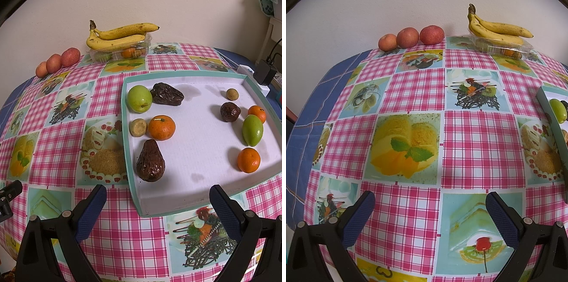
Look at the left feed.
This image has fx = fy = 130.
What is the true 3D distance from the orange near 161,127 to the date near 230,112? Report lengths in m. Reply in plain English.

The distance of the orange near 161,127 from the date near 230,112 is about 0.115 m.

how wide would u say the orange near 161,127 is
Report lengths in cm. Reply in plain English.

Side to side, the width of the orange near 161,127 is about 3.6 cm.

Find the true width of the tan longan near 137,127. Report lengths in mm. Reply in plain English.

The breadth of the tan longan near 137,127 is about 25 mm.

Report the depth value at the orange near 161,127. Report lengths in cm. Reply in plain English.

The orange near 161,127 sits 16.7 cm from the camera.

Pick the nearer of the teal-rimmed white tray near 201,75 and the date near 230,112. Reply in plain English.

Between the teal-rimmed white tray near 201,75 and the date near 230,112, the one more in the foreground is the date.

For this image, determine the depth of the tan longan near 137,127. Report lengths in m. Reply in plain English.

The tan longan near 137,127 has a depth from the camera of 0.178 m.

